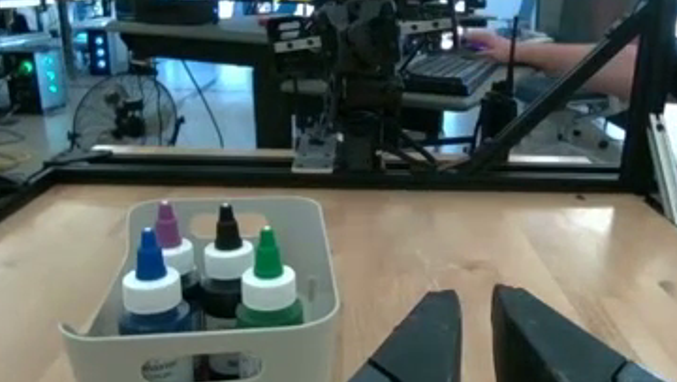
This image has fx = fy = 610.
which is nearer, the spot at pixel column 181, row 19 or the spot at pixel column 262, row 266
A: the spot at pixel column 181, row 19 B: the spot at pixel column 262, row 266
Answer:
B: the spot at pixel column 262, row 266
Compare the depth of the spot at pixel column 377, row 91 and the spot at pixel column 15, row 273. Which is farther?
A: the spot at pixel column 377, row 91 B: the spot at pixel column 15, row 273
Answer:
A: the spot at pixel column 377, row 91
Determine whether the spot at pixel column 158, row 168 or the spot at pixel column 55, row 87 is closer to the camera.
A: the spot at pixel column 55, row 87 B: the spot at pixel column 158, row 168
Answer:
B: the spot at pixel column 158, row 168
Estimate the true distance between the spot at pixel column 55, row 87 and the spot at pixel column 181, row 19.
A: 144.5 in B: 73.0 in
Answer:
A: 144.5 in
Could you tell me how far apart the spot at pixel column 262, row 266 and the spot at pixel column 158, row 168 really are?
A: 11.4 in B: 19.9 in
Answer:
B: 19.9 in
